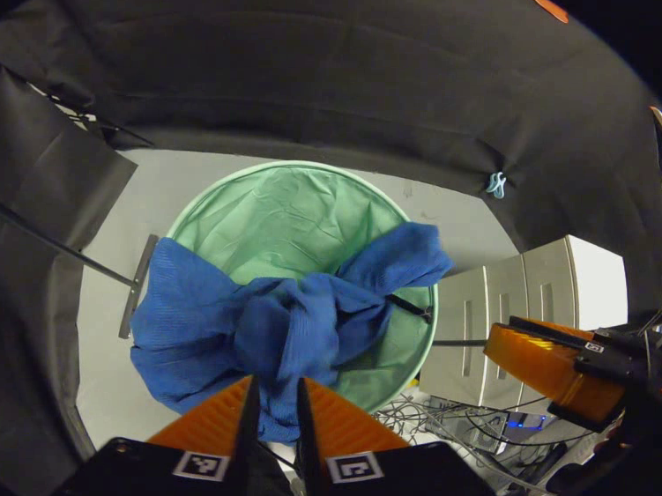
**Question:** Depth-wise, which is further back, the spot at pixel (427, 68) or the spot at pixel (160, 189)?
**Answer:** the spot at pixel (160, 189)

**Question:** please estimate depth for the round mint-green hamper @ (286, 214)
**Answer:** 54.5 cm

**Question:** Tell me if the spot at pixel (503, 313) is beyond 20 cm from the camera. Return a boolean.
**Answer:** true

